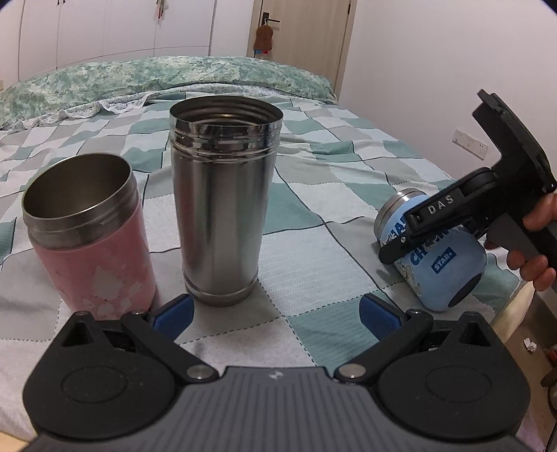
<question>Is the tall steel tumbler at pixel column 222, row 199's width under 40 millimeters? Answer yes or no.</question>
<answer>no</answer>
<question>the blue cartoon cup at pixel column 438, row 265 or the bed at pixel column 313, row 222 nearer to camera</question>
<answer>blue cartoon cup</answer>
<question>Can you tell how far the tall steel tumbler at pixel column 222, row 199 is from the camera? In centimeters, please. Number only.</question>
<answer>13.9</answer>
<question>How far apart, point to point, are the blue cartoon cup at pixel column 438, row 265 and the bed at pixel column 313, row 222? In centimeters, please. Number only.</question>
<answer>15.5</answer>
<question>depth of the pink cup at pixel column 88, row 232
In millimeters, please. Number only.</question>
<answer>105</answer>
